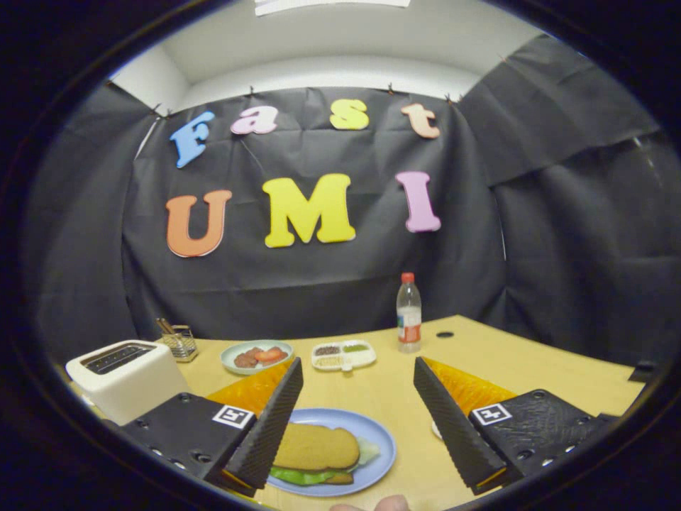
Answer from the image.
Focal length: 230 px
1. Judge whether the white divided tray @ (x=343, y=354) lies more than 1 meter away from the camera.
no
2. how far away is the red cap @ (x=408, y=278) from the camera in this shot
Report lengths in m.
around 0.534 meters
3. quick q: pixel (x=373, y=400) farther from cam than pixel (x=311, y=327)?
no
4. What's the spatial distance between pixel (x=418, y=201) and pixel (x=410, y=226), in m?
around 0.137 meters
